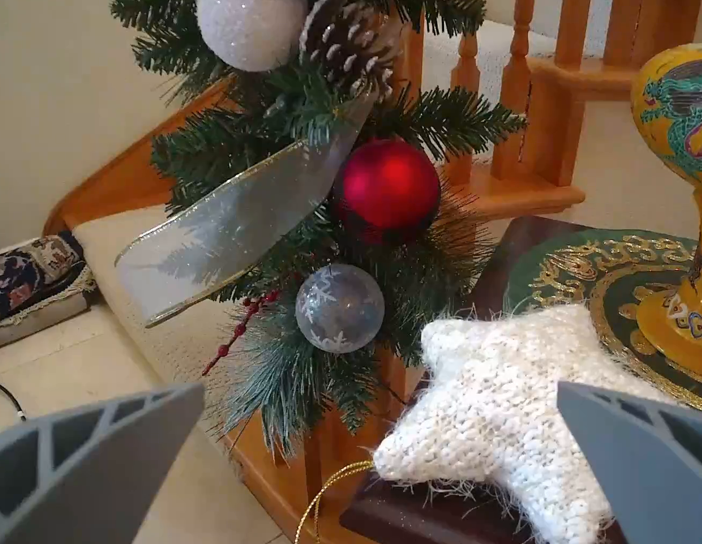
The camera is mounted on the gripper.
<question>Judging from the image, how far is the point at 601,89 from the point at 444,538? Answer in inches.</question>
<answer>30 in</answer>
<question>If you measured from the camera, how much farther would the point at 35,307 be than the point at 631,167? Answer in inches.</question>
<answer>23 in</answer>
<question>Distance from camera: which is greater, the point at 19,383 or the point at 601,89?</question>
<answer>The point at 19,383</answer>
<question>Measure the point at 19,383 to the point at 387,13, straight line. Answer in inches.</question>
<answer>52 in</answer>
